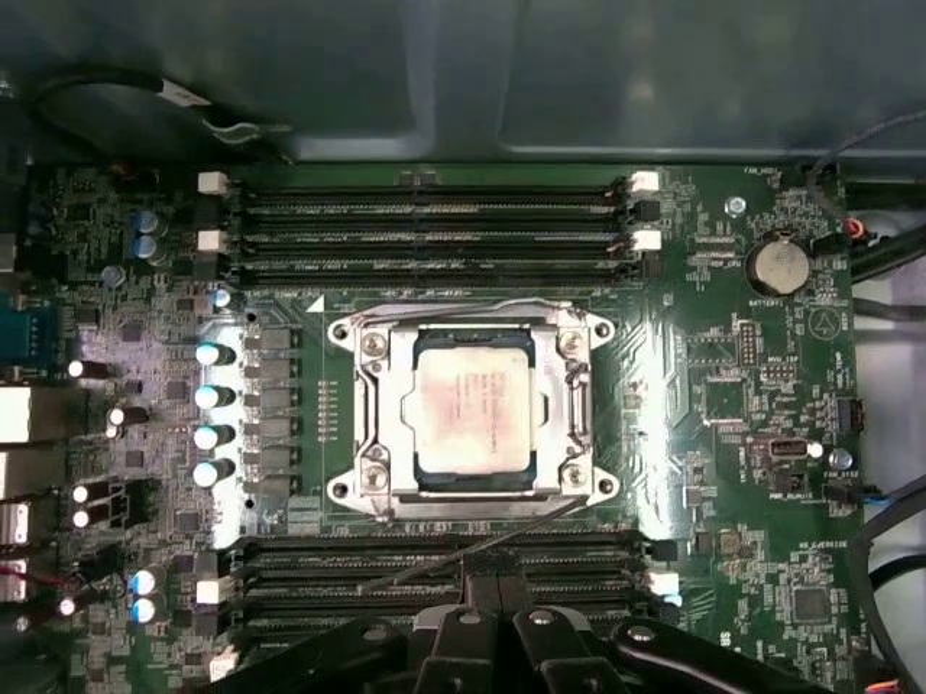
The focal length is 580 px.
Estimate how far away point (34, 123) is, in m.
0.167
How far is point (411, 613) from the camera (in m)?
0.196
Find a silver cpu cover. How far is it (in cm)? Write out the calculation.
Pixel: (473, 391)
Endpoints: (355, 411), (590, 407)
Size in pixels = √((590 - 355)² + (411 - 407)²) = 235 px
True size ≈ 8.2 cm
Depth = focal length · true size / size in pixels = 580 · 8.2 / 235 = 20.2 cm
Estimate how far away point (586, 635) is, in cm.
11.0
